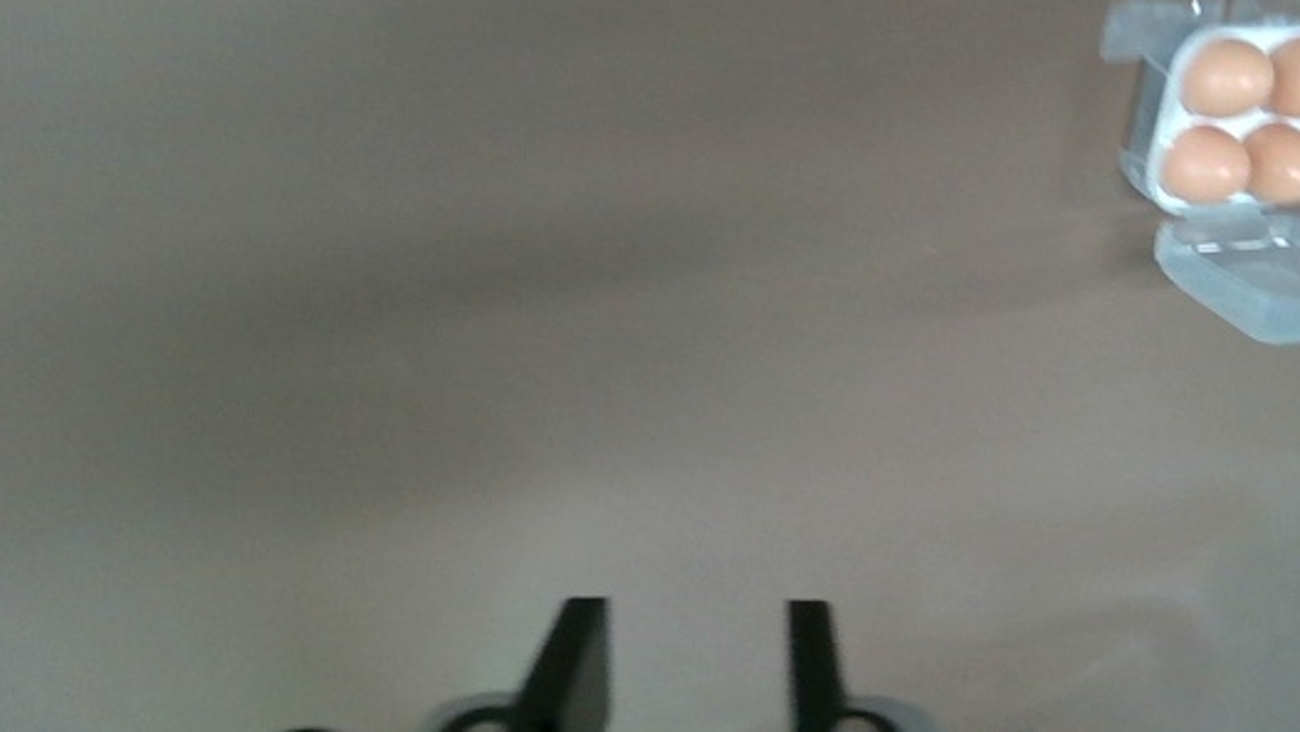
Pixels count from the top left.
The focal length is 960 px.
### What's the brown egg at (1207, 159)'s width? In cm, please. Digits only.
4.3

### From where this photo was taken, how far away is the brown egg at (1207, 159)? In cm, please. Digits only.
48.6

